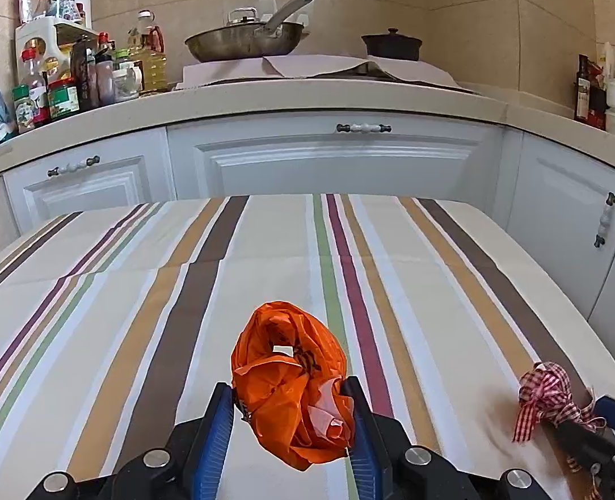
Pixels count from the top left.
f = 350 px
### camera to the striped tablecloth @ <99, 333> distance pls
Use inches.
Approx. 9.5 inches.

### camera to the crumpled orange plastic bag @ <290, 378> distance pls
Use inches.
Approx. 4.0 inches.

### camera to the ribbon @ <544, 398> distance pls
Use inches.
Approx. 6.0 inches.

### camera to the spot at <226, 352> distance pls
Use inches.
Approx. 8.9 inches.

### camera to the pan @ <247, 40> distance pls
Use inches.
Approx. 28.8 inches.

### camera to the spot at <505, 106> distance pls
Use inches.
Approx. 28.7 inches.

